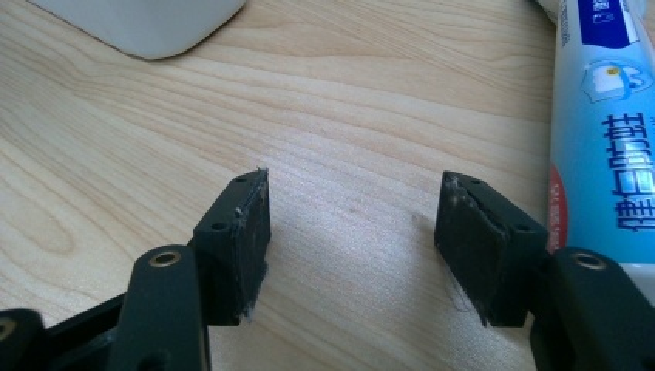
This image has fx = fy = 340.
nearer of the tube at [600, 132] and the spot at [226, 48] = tube at [600, 132]
range to the spot at [302, 221] (cm) = 11
more distant: the spot at [581, 28] or the spot at [44, 73] = spot at [44, 73]
depth at the spot at [319, 115] (cm) = 13
the spot at [294, 163] depth (from camera) (cm) = 12
